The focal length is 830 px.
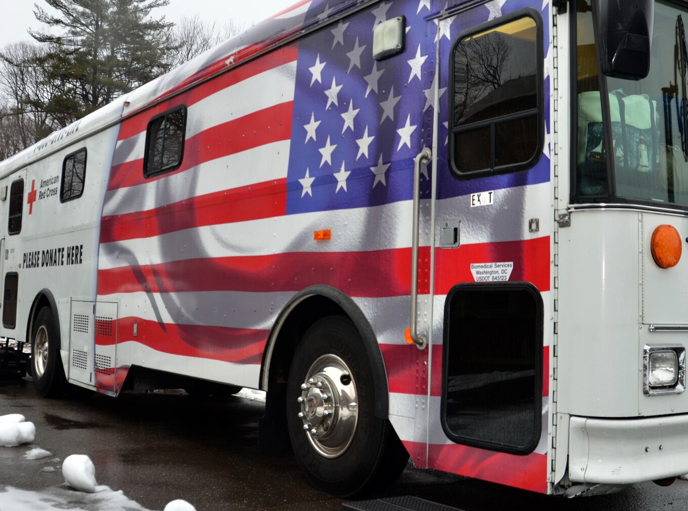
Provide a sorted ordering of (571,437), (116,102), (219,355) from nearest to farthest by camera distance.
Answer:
(571,437) → (219,355) → (116,102)

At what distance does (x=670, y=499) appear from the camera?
5586 millimetres

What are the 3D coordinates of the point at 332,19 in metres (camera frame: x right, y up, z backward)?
(-0.08, 1.56, -5.41)

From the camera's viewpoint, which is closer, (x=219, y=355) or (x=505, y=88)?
(x=505, y=88)

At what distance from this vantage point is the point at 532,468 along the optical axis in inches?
146

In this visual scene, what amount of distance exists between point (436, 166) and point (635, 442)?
173 centimetres

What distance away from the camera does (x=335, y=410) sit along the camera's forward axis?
202 inches

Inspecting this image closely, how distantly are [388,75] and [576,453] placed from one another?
8.00ft

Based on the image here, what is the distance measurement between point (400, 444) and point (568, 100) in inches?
89.0

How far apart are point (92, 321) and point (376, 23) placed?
5094 millimetres

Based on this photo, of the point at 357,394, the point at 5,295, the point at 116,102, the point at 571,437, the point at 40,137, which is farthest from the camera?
the point at 40,137

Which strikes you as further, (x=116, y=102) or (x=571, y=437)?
(x=116, y=102)

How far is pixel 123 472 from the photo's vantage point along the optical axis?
6118mm

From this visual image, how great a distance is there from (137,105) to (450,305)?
501 cm

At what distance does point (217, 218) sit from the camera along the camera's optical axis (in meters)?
6.48

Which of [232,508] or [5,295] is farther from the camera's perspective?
[5,295]

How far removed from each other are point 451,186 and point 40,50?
3531 centimetres

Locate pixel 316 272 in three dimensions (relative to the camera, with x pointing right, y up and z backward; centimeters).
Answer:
(-18, -11, -531)

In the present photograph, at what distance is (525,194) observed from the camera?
12.8 feet

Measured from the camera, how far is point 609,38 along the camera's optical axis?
3.38 m

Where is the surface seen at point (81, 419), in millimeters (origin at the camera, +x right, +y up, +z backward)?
(-2656, -1654, -8678)

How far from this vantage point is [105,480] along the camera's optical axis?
19.1 ft

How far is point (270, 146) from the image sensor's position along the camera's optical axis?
19.4 feet
